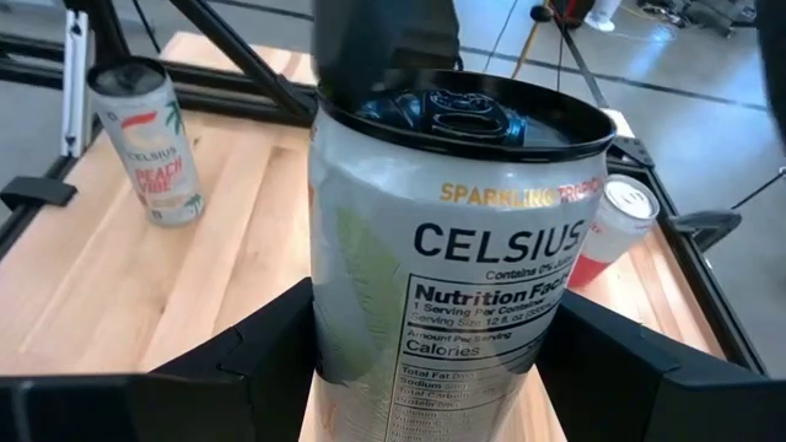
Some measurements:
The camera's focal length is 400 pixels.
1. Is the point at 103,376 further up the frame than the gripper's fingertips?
no
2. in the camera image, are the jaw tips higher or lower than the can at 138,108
lower
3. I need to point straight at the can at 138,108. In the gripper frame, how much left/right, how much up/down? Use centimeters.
20.0 cm left, then 3.3 cm up
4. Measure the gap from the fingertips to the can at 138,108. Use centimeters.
29.2 cm
